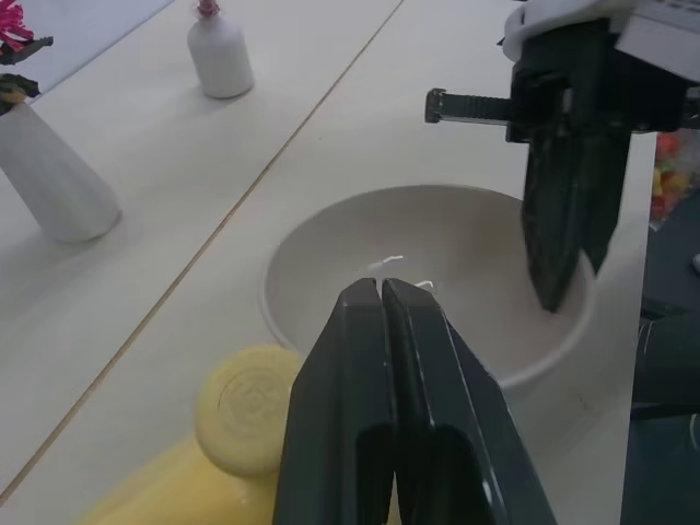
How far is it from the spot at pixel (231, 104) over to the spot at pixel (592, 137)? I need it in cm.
44.6 cm
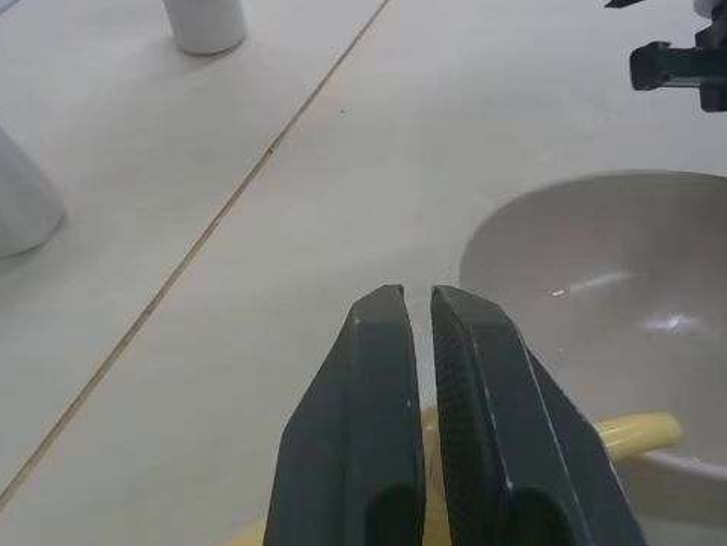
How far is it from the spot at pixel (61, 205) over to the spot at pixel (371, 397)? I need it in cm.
39.9 cm
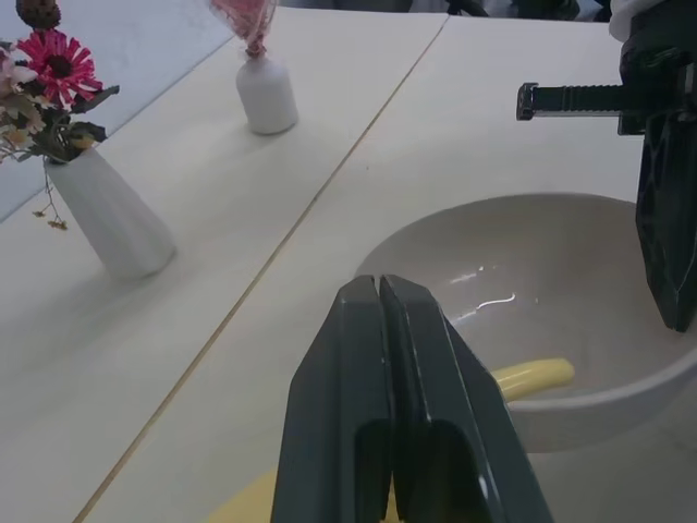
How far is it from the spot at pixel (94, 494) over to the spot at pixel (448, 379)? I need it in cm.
32.0 cm
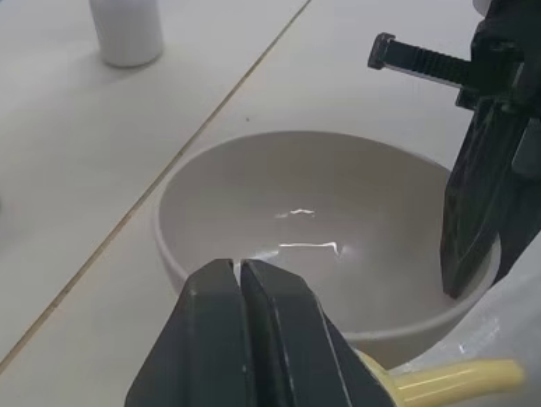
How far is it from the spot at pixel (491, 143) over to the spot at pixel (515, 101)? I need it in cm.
1.6 cm
